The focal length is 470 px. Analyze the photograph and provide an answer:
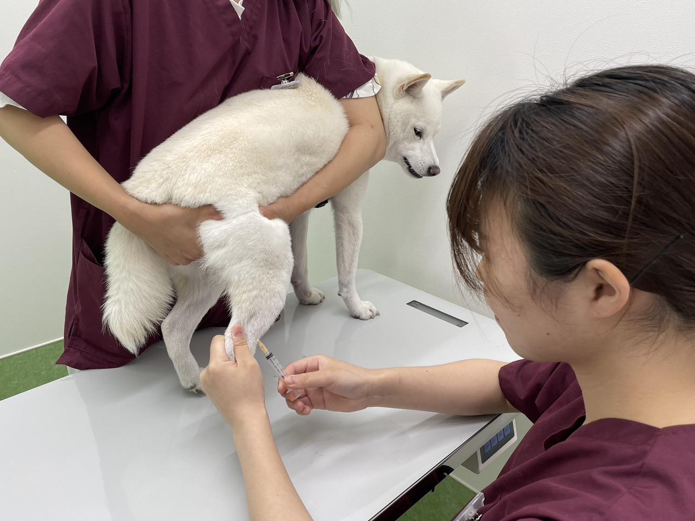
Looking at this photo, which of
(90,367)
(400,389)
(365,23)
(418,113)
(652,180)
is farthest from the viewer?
(365,23)

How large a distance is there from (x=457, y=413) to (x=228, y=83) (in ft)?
1.99

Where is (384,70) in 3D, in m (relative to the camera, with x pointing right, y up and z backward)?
(0.08, 0.40, -0.99)

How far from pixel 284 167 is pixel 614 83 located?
48cm

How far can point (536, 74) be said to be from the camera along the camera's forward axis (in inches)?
36.0

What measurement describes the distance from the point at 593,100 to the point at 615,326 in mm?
168

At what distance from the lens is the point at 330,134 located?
0.80m

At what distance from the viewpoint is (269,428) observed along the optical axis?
542 mm

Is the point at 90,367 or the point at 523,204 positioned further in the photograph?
the point at 90,367

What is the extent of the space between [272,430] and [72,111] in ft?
1.69

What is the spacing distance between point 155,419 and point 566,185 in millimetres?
636

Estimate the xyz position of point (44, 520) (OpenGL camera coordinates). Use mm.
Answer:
(-342, -293, -512)

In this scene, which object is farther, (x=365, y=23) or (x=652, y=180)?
(x=365, y=23)

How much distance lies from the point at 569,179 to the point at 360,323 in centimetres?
70

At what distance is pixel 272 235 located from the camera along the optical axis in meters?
0.67

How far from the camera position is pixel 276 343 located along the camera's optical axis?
0.91 m

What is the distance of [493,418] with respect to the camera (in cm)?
67

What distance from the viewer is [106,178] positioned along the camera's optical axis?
0.62 metres

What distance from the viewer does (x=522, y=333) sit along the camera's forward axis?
41cm

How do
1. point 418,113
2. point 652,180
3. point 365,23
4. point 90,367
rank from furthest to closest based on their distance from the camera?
point 365,23 > point 418,113 > point 90,367 > point 652,180

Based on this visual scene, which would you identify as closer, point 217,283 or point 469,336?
point 217,283

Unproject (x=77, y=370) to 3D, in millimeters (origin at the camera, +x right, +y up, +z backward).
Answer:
(-484, -197, -822)

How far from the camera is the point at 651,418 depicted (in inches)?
13.9
